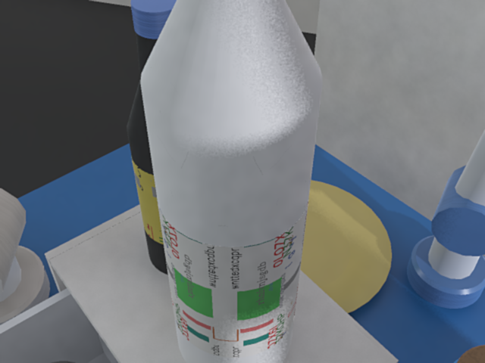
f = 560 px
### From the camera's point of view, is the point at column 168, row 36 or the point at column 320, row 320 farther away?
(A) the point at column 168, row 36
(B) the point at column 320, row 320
(B) the point at column 320, row 320

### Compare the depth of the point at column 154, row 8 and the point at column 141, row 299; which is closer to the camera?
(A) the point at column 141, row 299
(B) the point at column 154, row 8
(B) the point at column 154, row 8

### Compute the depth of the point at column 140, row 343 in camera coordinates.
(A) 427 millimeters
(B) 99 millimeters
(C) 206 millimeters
(A) 427 millimeters

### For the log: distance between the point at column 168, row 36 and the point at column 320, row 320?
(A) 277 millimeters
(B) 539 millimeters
(A) 277 millimeters

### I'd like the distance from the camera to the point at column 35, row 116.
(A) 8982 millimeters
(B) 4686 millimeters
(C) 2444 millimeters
(C) 2444 millimeters

